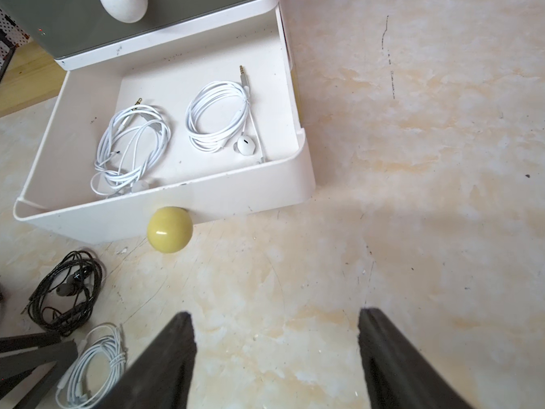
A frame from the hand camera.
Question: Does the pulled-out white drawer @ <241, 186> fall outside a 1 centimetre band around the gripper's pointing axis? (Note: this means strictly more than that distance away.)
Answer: Yes.

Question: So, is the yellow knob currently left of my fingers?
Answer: Yes.

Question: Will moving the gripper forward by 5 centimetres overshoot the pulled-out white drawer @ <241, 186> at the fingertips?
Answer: No.

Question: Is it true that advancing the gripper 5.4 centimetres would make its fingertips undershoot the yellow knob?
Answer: Yes.

